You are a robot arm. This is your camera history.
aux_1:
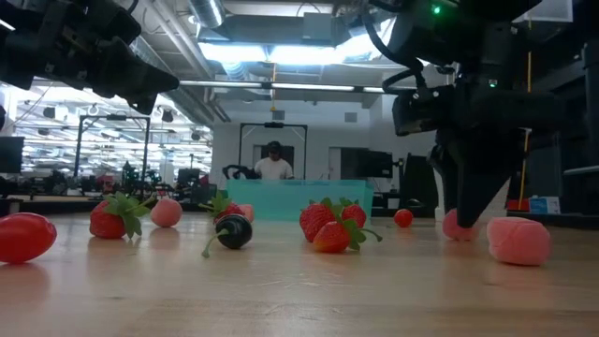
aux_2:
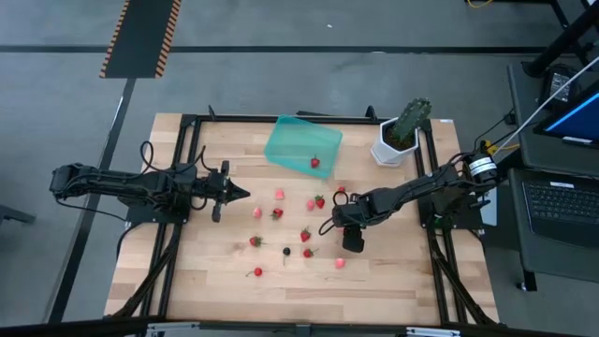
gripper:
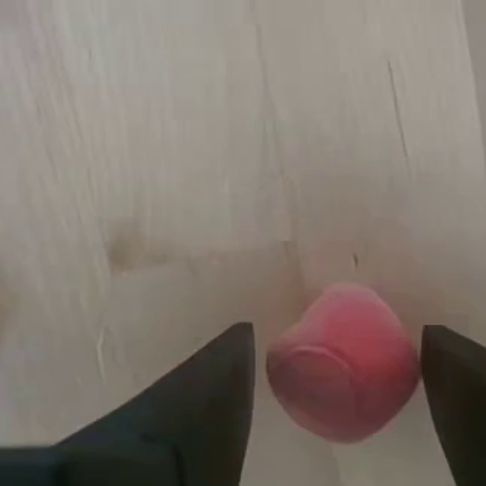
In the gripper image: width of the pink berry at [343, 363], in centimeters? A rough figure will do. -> ~3 centimetres
